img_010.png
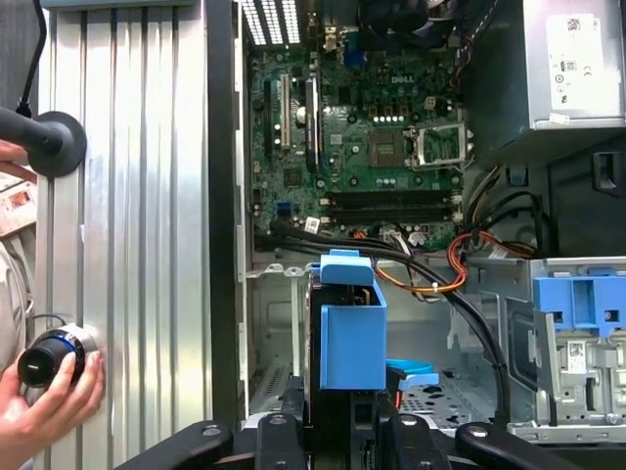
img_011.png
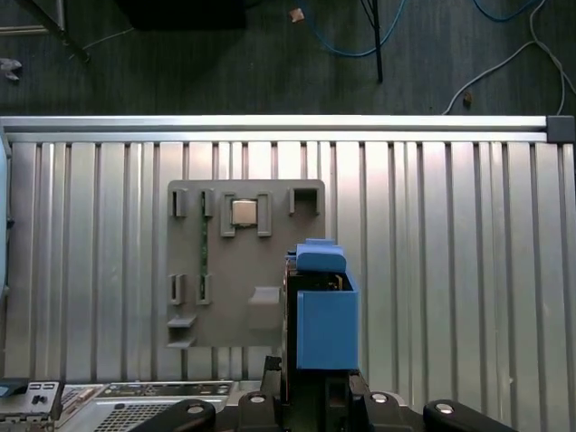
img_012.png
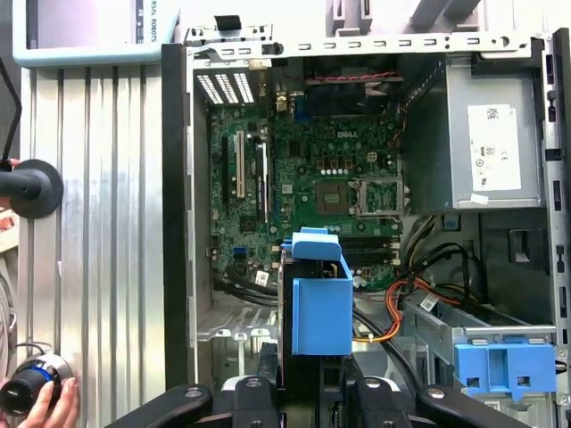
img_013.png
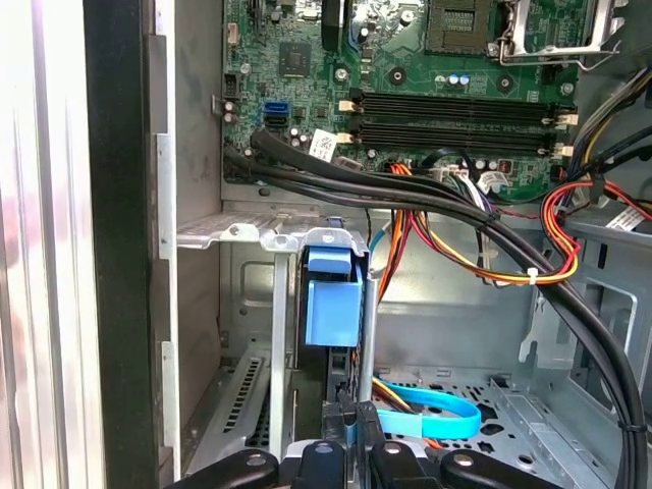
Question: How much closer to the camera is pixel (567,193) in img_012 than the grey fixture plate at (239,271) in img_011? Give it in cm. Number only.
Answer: 16.6

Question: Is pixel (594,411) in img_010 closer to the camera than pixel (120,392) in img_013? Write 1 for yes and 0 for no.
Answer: 0

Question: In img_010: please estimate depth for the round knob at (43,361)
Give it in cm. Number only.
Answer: 42.4

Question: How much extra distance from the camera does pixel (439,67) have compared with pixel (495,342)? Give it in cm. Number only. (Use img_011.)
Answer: 87.4

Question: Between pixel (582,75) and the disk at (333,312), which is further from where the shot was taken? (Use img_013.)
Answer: pixel (582,75)

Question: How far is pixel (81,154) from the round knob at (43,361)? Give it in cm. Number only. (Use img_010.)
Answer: 24.9

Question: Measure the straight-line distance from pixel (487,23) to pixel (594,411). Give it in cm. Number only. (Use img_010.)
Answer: 35.8

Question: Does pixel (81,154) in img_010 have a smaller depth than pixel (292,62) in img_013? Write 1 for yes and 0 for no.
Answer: 0

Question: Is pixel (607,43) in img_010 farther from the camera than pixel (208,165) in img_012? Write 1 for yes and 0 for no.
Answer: 0

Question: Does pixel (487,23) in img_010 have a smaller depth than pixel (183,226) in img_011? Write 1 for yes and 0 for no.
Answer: 1

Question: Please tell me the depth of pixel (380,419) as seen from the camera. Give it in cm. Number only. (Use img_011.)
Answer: 9.5

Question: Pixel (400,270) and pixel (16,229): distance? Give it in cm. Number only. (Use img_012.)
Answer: 68.7

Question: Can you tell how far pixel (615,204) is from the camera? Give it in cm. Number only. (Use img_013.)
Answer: 29.5

